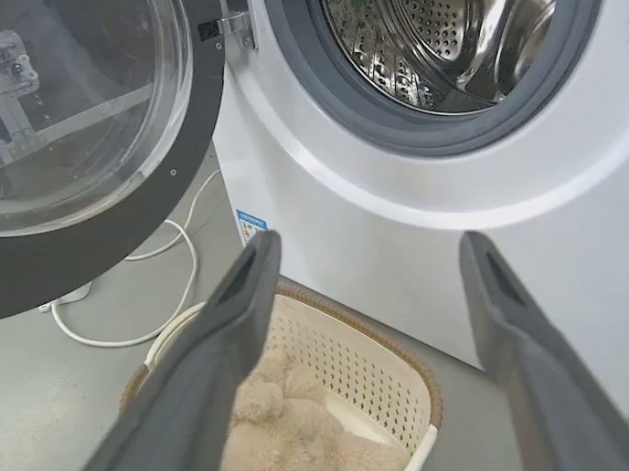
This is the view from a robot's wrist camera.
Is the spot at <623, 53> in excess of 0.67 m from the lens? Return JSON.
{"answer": false}

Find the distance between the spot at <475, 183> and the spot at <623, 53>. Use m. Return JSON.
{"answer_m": 0.174}

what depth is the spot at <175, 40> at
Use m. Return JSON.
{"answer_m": 0.480}

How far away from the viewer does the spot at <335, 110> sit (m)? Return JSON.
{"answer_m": 0.515}

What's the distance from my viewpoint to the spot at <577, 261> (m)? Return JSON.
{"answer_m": 0.394}

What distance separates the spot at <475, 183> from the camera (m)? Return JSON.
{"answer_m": 0.440}

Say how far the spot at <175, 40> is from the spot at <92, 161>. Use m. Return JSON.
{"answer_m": 0.153}

